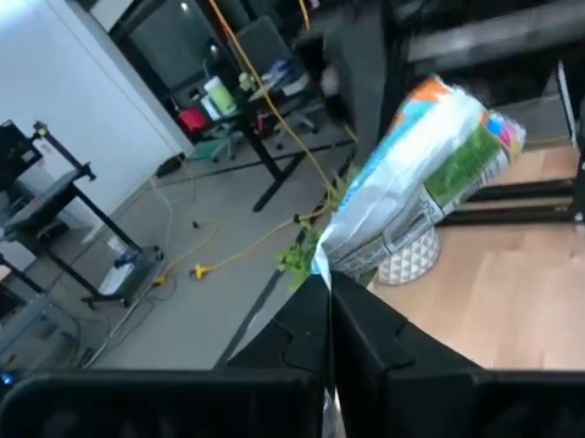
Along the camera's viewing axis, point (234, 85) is 2.69 m out.
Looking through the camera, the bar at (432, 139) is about 0.10 m away.
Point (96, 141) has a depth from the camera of 4.88 m.
